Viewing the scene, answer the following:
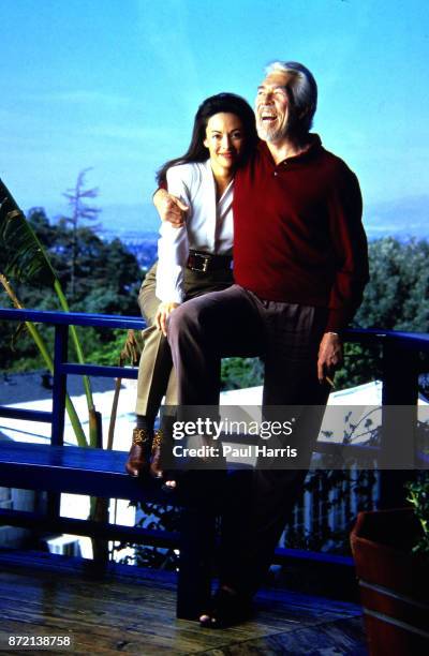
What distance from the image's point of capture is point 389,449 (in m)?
2.86

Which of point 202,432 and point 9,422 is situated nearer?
point 202,432

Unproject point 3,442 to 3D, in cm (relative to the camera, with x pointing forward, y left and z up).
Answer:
(302, 61, -33)

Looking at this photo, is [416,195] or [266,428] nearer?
[266,428]

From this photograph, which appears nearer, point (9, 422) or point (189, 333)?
point (189, 333)

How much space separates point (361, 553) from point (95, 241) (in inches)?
550

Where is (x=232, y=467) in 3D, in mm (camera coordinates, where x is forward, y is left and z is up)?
(2666, -46, -360)

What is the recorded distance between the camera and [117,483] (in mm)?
2635

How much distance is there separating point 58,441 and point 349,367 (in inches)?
382

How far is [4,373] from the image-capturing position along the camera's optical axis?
1495 centimetres

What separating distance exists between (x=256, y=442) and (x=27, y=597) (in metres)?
0.75

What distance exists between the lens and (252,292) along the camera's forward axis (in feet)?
8.37

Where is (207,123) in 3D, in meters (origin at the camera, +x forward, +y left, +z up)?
(2.59, 0.02, 0.51)

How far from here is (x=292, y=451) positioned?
8.64 feet

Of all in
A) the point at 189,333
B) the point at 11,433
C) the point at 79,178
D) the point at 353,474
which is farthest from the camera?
the point at 79,178

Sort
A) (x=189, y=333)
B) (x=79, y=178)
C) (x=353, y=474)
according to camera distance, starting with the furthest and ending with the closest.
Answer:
1. (x=79, y=178)
2. (x=353, y=474)
3. (x=189, y=333)

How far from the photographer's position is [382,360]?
282cm

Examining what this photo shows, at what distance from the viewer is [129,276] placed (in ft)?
51.4

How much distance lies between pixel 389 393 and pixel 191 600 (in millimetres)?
770

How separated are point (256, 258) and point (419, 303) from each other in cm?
1283

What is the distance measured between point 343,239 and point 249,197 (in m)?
0.26

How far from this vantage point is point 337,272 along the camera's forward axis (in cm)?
251

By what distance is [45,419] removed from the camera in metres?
3.17
